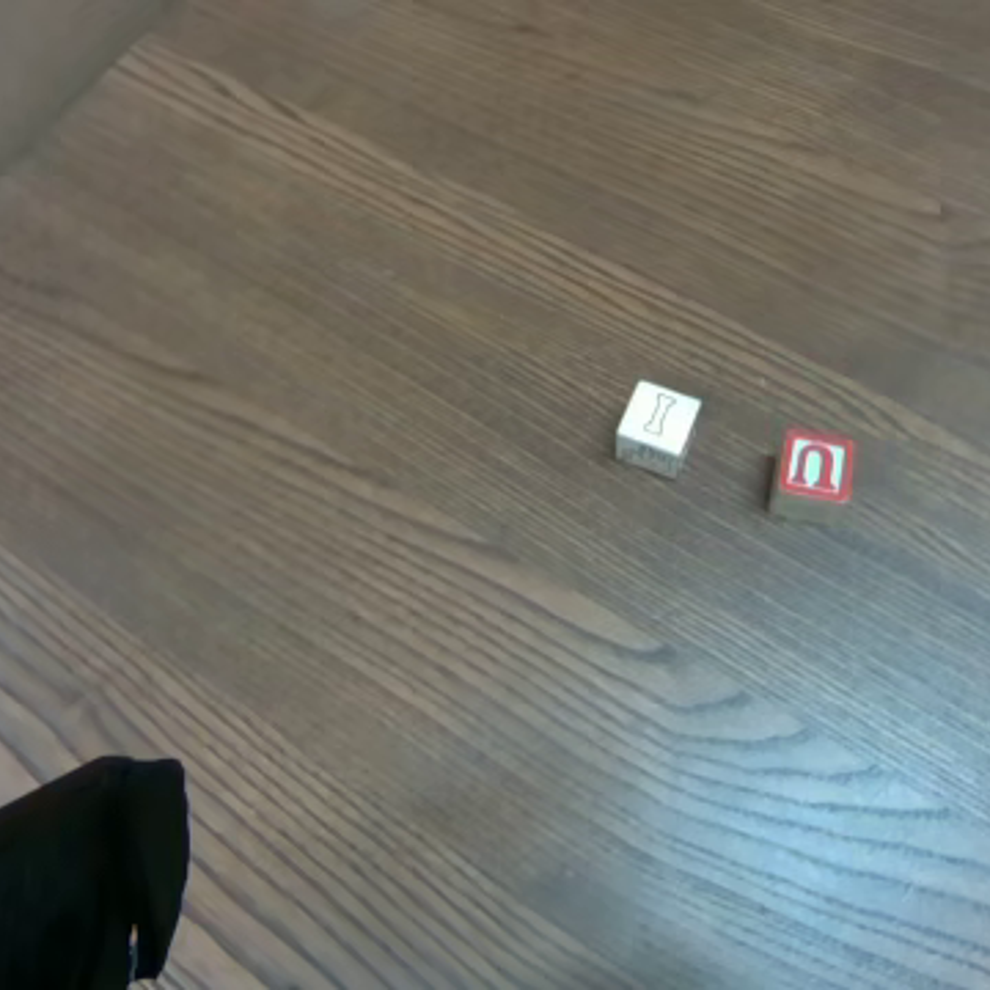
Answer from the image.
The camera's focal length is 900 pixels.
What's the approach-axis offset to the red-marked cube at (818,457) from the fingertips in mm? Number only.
286
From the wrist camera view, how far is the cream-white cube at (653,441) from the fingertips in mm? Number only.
307
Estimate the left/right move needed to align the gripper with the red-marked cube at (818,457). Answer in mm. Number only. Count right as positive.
+99
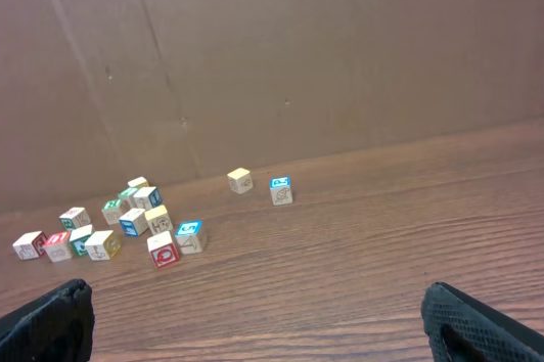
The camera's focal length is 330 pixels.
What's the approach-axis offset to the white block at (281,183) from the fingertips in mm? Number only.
362
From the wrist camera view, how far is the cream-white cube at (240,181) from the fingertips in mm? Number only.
448
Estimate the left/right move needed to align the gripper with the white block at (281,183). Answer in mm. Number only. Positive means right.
+20
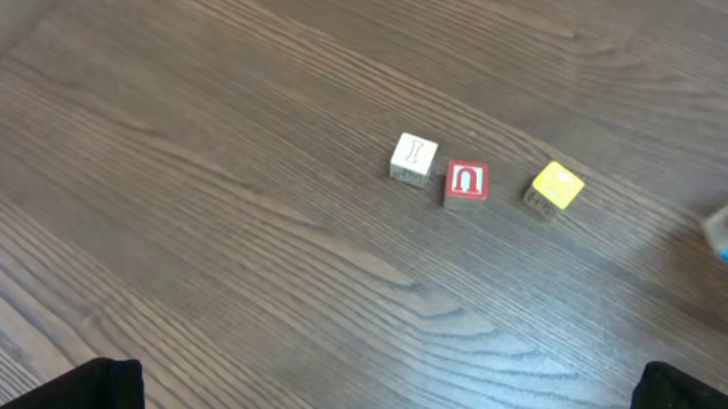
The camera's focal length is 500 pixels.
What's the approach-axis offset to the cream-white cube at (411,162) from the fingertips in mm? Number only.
299
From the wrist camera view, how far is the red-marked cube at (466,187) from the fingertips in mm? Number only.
303
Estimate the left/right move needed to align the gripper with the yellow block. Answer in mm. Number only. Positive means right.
+144
